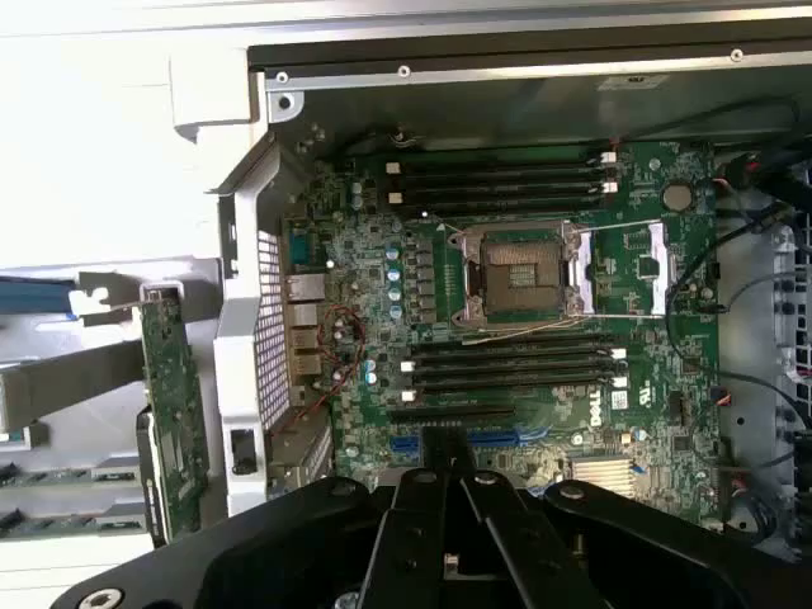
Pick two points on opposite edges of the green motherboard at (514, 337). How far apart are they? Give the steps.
True span ≈ 29.1 cm
Edges: (309, 342), (715, 333)
Span in pixels = √((715 − 309)² + (342 − 333)²) = 406 px
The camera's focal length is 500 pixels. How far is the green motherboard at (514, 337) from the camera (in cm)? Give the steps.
Depth = focal length × true span / span in pixels = 500 × 29.1 / 406 = 35.8 cm
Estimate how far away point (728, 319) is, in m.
0.367
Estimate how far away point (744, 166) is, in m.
0.325
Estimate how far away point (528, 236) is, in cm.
35.4
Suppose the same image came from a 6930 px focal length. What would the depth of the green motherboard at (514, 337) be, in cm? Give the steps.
Depth = focal length × true span / span in pixels = 6930 × 29.1 / 406 = 496.7 cm
